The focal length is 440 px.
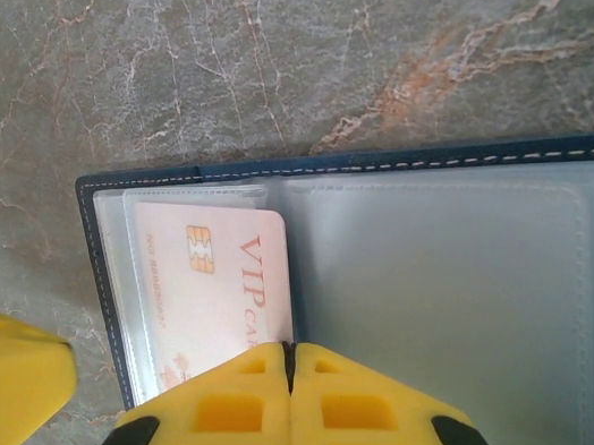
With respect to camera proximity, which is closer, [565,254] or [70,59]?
[565,254]

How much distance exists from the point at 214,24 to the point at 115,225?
72 millimetres

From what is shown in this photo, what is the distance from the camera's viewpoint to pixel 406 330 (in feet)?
0.31

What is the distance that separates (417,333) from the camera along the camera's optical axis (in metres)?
0.09

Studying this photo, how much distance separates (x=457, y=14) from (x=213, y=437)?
0.250ft

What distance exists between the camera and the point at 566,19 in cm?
6.6

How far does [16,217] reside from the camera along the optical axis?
0.18m

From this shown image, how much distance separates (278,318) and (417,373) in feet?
0.11

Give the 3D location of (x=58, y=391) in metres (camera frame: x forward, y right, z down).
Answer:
(0.125, -0.067, 0.047)

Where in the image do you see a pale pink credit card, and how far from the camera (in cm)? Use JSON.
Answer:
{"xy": [215, 272], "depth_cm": 11.2}

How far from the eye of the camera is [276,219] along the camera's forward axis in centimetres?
9.6

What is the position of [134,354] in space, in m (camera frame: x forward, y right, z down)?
(0.152, -0.055, 0.045)

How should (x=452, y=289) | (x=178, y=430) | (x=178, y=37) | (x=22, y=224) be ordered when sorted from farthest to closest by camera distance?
1. (x=22, y=224)
2. (x=178, y=37)
3. (x=452, y=289)
4. (x=178, y=430)

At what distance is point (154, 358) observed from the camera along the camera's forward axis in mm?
143

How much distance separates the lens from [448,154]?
8.1cm

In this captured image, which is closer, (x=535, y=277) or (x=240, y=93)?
(x=535, y=277)

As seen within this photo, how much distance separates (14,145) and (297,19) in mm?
135

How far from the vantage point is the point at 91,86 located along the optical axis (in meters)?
0.13
